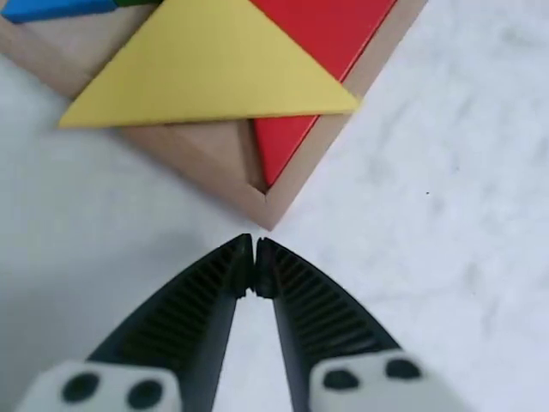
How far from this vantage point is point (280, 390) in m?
0.15

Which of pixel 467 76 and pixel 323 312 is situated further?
pixel 467 76

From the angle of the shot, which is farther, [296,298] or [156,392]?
[296,298]

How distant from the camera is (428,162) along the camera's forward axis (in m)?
0.14

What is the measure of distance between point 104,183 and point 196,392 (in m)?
0.08

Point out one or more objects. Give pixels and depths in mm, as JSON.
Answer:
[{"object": "yellow triangle", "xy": [210, 72], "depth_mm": 130}]

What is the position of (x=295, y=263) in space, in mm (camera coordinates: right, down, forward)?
(4, 17, 116)

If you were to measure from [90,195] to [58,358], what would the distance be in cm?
5.5

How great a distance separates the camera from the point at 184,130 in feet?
0.44

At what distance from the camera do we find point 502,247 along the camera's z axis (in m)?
0.16

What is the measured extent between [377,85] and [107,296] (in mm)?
119

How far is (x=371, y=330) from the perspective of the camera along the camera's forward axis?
9.1cm

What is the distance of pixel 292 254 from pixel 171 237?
4.4 centimetres

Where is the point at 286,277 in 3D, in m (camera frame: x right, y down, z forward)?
(0.001, 0.021, 0.111)

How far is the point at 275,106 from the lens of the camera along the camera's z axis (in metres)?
0.13

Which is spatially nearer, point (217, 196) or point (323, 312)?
point (323, 312)

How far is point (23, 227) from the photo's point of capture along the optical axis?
4.95 inches

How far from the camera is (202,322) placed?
0.09m
